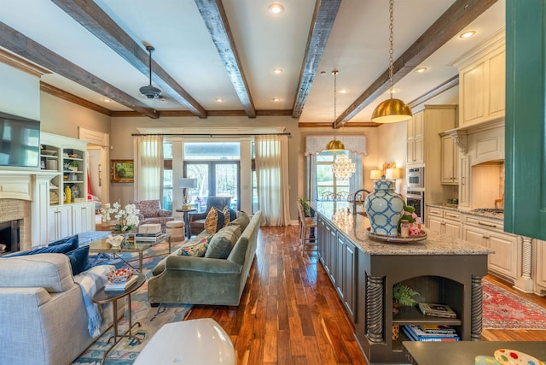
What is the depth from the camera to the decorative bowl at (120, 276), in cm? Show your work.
Opposite edges: (107, 278), (133, 273)
Real span across the view ≈ 22.2 cm
Span in pixels = √((133 - 107)² + (278 - 273)²) = 26 px
Focal length ≈ 260 px
Distance = focal length × real span / span in pixels = 260 × 22.2 / 26 = 222.0 cm
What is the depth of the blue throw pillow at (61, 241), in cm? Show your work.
Opposite edges: (48, 245), (78, 236)
Real span across the view ≈ 29.0 cm
Span in pixels = √((78 - 48)² + (245 - 236)²) = 31 px
Distance = focal length × real span / span in pixels = 260 × 29.0 / 31 = 243.2 cm
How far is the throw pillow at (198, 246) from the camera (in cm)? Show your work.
Opposite edges: (178, 253), (212, 238)
Real span across the view ≈ 40.9 cm
Span in pixels = √((212 - 178)² + (253 - 238)²) = 37 px
Distance = focal length × real span / span in pixels = 260 × 40.9 / 37 = 287.4 cm
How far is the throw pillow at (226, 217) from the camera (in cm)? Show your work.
Opposite edges: (225, 205), (226, 225)
Real span across the view ≈ 32.8 cm
Span in pixels = √((226 - 225)² + (225 - 205)²) = 20 px
Distance = focal length × real span / span in pixels = 260 × 32.8 / 20 = 426.4 cm
